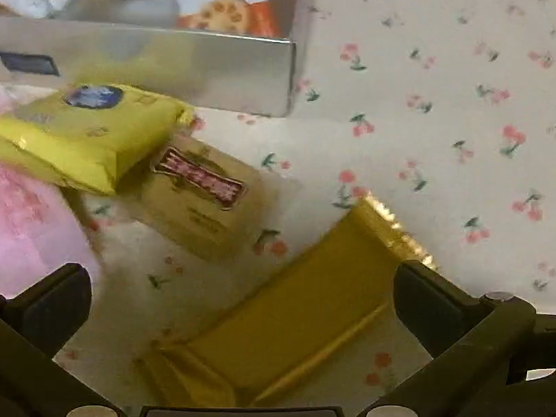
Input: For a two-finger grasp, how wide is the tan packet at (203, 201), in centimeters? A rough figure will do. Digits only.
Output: 5
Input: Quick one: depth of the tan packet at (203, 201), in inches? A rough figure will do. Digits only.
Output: 7
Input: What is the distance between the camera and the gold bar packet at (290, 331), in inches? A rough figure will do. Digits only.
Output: 7
